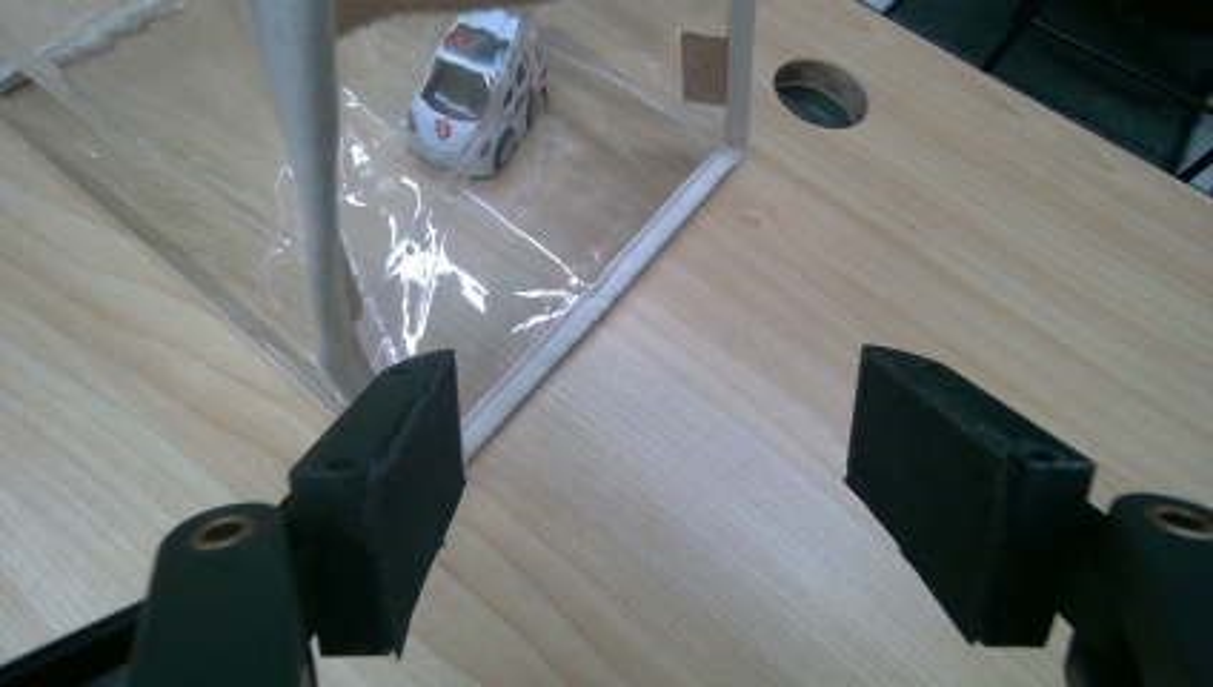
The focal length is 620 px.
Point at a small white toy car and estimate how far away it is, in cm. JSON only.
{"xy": [490, 50], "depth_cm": 23.5}
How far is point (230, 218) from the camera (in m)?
0.233
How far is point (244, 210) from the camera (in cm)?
23.5
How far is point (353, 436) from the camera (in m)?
0.073
